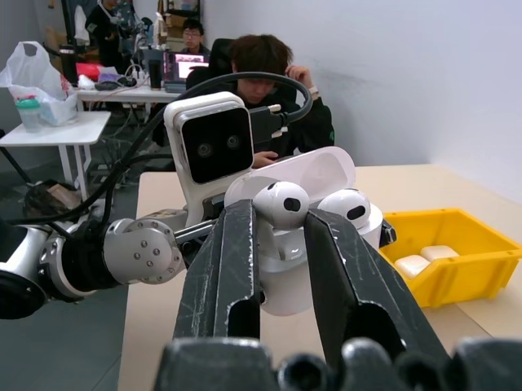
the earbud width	0.6 inches.
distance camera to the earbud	3.7 inches.
